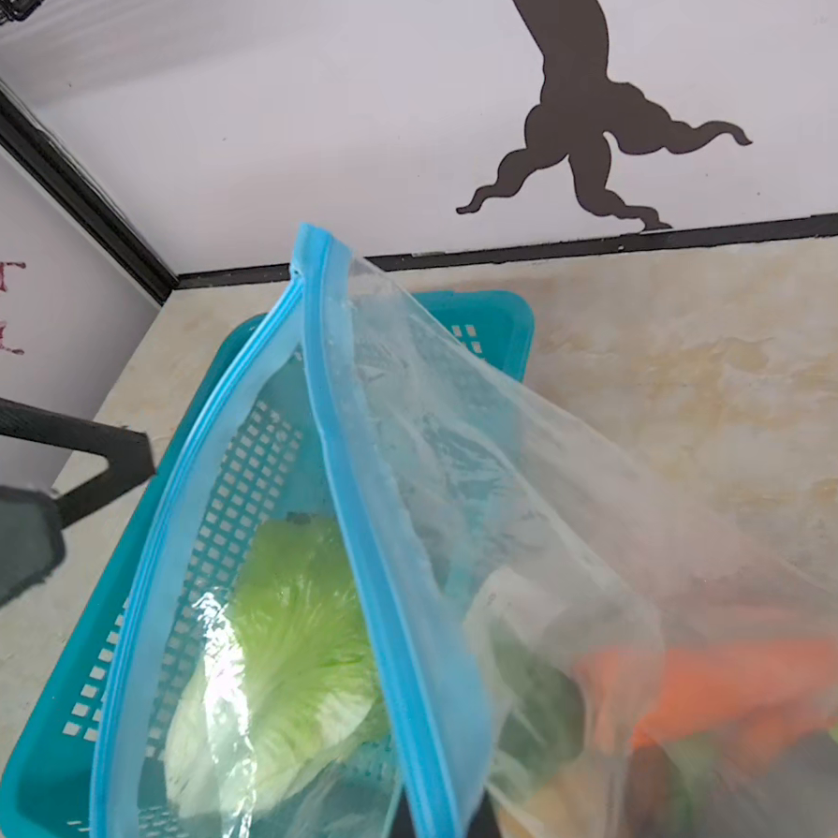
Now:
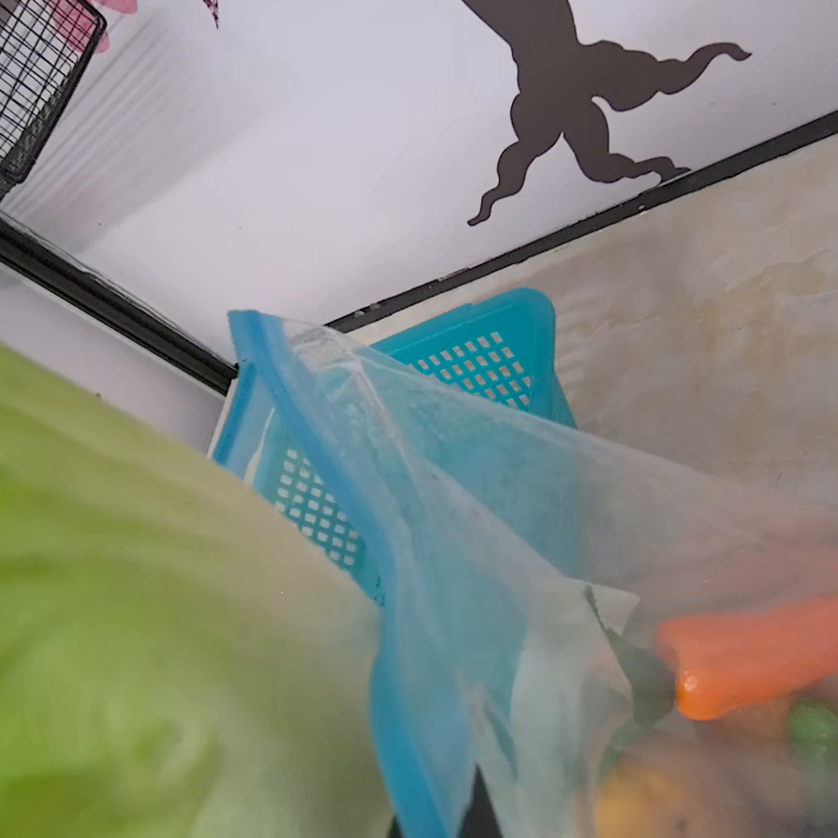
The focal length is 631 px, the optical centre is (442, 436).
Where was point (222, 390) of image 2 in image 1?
[159, 299]
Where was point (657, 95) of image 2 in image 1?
[662, 151]
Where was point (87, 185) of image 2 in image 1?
[68, 40]
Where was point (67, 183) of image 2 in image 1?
[46, 30]
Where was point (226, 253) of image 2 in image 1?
[200, 160]
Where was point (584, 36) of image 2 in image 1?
[612, 73]
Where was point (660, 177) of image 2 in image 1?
[644, 225]
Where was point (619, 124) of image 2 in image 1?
[621, 164]
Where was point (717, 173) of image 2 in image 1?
[695, 239]
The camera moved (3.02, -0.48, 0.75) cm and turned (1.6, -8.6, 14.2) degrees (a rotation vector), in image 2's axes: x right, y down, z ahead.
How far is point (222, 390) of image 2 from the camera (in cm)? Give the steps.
Match in image 1: (159, 299)
Lens distortion: small, but non-square pixels can throw off triangulation
Depth ≈ 88.6 cm
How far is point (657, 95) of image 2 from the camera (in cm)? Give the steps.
Match in image 1: (662, 151)
Lens distortion: small, but non-square pixels can throw off triangulation
Depth ≈ 46.9 cm
